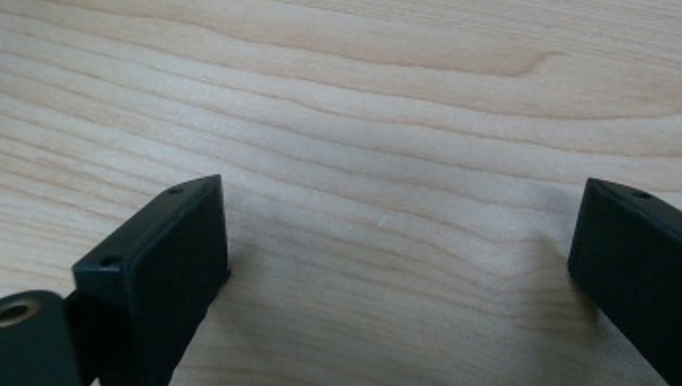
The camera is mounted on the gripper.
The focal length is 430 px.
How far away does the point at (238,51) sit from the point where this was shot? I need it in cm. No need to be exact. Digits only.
13
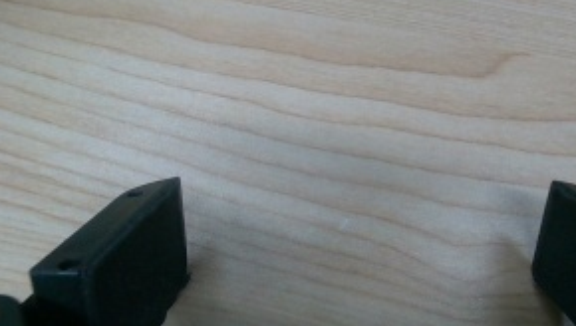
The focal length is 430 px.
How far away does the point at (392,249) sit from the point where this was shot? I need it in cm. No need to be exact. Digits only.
10
